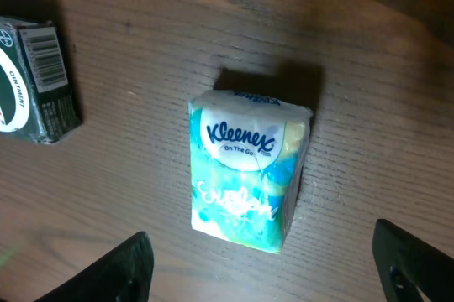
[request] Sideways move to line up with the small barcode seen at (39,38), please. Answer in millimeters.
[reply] Left by 107 millimeters.
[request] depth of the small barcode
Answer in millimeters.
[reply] 133 millimeters.
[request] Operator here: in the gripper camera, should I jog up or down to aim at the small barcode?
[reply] Up.
